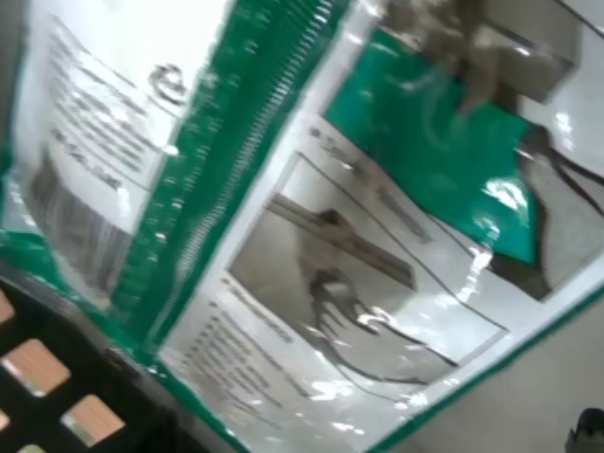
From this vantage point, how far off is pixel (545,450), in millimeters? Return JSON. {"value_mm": 110}
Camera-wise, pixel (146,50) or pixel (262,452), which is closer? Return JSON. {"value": "pixel (146,50)"}
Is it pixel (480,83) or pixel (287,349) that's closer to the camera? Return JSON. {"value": "pixel (480,83)"}
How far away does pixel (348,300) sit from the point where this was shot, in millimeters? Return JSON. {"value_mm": 115}
